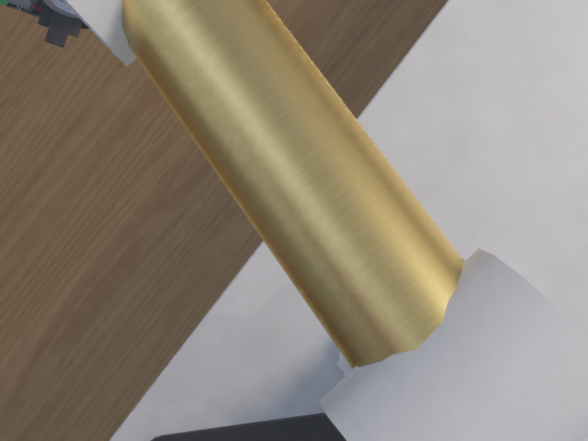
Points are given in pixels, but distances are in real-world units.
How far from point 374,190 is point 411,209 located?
0.068ft

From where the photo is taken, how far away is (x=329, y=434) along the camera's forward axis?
3.482ft

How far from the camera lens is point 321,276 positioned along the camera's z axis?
0.48 meters

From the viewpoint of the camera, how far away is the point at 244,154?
50.0 cm

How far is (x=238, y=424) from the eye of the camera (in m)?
1.07

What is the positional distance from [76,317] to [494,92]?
0.94m

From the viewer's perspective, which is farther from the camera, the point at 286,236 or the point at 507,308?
the point at 286,236

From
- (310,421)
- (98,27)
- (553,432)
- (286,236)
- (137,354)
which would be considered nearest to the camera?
(553,432)

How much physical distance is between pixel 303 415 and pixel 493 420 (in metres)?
0.65

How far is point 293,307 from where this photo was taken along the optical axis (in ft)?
3.53

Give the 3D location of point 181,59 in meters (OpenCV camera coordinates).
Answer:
(-0.058, -0.083, 0.517)

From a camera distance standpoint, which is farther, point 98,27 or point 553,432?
point 98,27

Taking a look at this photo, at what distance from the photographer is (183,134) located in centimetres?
176.4

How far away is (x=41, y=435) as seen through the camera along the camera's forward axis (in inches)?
68.60

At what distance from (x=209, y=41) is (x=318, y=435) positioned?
0.64m

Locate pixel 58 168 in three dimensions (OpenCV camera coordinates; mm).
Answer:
(-412, -91, 1761)

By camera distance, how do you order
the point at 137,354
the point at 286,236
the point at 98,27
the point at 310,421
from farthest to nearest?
the point at 137,354
the point at 310,421
the point at 98,27
the point at 286,236

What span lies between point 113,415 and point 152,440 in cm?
70.9

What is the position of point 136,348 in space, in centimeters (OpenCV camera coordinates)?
(-27.3, 22.2, 174.9)

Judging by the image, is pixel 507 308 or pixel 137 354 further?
pixel 137 354

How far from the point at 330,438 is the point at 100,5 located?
645 mm

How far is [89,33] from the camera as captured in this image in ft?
5.81

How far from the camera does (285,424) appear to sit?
1.06m
